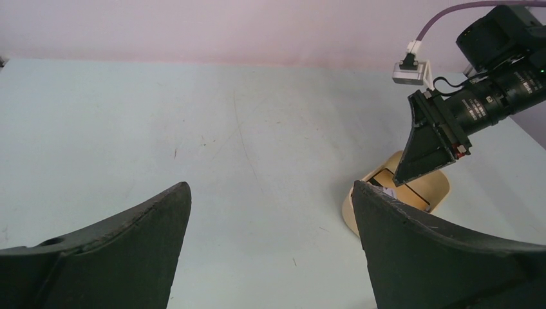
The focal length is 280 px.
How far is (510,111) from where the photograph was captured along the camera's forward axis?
0.33 m

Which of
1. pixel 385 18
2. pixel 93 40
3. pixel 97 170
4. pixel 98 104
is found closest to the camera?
pixel 97 170

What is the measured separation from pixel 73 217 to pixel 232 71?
41.7 centimetres

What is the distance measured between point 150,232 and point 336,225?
0.34m

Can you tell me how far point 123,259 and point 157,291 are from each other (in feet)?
0.10

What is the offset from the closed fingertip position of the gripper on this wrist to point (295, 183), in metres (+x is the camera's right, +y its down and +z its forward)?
(0.036, 0.027, 0.298)

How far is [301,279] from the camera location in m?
0.35

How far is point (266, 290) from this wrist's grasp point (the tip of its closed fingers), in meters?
0.23

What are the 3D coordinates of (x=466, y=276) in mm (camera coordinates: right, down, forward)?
(44, 27, 62)

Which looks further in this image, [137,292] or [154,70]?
[154,70]

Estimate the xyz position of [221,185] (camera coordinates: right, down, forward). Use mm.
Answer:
(-81, 46, 422)

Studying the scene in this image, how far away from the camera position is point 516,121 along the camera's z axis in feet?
2.33

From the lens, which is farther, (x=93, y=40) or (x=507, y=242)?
(x=93, y=40)

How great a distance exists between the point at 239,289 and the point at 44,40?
0.59 m

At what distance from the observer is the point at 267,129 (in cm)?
51.8

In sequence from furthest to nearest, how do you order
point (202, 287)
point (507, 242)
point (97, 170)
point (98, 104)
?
point (98, 104)
point (97, 170)
point (202, 287)
point (507, 242)

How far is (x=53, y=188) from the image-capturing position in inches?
14.82

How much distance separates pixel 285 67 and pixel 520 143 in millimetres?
557

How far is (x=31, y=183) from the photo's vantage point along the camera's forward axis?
1.237ft

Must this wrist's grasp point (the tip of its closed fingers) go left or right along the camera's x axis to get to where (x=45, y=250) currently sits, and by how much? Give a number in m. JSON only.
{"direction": "left", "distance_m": 0.049}

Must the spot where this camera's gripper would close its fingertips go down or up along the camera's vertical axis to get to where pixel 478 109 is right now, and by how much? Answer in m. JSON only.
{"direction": "up", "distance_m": 0.073}

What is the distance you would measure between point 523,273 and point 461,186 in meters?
0.54

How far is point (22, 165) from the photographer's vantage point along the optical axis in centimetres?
39.2

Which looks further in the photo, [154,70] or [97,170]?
[154,70]

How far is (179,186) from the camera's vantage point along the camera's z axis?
13.6cm

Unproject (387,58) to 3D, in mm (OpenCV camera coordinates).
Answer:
(295, -254, 720)

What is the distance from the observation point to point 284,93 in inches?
23.68
